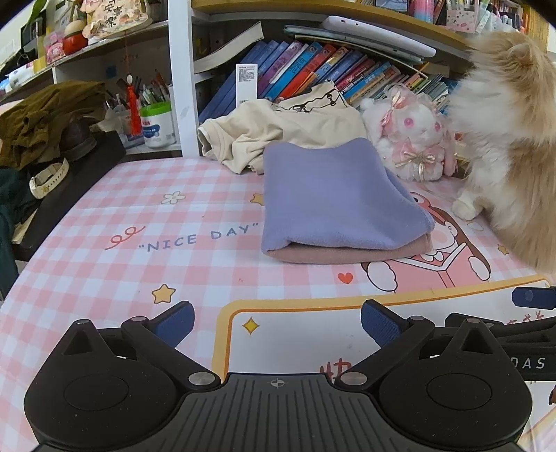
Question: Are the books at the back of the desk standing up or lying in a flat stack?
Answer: Standing up, leaning sideways

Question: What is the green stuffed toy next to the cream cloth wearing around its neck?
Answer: The toy is pink and white, not green; it has a pink bow

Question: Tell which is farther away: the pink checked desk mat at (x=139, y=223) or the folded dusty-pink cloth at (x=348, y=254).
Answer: The pink checked desk mat

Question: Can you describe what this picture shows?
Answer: Black gripper fingers reach over a desk with a pink checked cartoon mat, where cloths lie near a plush toy, a row of books and a fluffy cream-coloured animal or toy at the right.

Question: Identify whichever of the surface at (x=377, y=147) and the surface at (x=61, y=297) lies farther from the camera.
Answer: The surface at (x=377, y=147)

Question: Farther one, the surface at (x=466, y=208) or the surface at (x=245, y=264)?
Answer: The surface at (x=466, y=208)

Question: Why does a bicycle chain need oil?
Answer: Oil reduces friction and helps keep the chain from wearing out and rusting.

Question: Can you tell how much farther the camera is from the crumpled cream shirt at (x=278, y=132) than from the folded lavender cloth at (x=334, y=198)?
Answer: 12.4 centimetres

